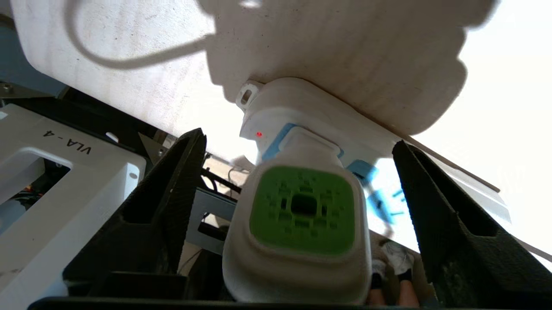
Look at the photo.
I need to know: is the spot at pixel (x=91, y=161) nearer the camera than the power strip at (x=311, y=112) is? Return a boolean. false
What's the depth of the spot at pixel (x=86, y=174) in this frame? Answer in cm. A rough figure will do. Approximately 35 centimeters.
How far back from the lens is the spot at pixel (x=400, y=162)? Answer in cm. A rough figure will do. Roughly 12 centimeters.
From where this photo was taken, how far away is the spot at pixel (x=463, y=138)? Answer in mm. It's roughly 169 millimeters from the lens.
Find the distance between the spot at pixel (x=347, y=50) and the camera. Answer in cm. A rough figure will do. Looks like 15 centimeters.
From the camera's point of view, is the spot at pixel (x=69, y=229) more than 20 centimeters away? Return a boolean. true
